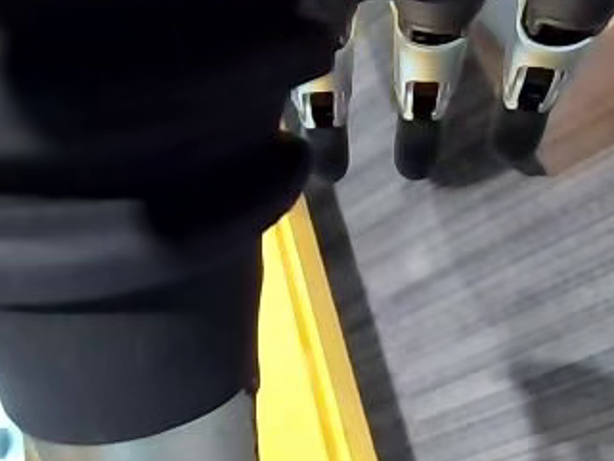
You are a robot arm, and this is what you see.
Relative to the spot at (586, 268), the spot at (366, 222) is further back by 0.190 meters.
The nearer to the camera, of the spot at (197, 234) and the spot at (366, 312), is the spot at (197, 234).
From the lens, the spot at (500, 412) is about 0.618 meters away.
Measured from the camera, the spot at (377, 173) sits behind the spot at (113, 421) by 0.752 meters.
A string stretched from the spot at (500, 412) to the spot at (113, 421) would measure 0.628 meters.
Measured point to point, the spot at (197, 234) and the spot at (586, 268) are 0.639 meters apart.
